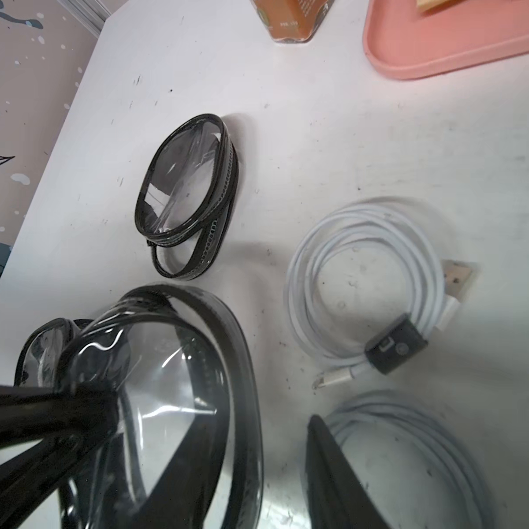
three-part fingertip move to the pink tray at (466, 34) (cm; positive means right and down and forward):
[10.7, -11.8, 12.4]
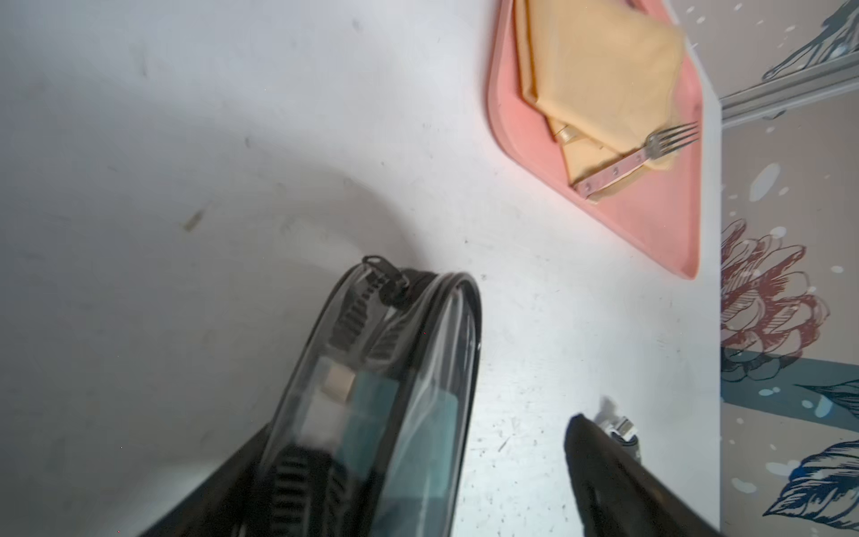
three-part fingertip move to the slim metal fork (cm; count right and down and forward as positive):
[25.9, -5.1, 28.1]
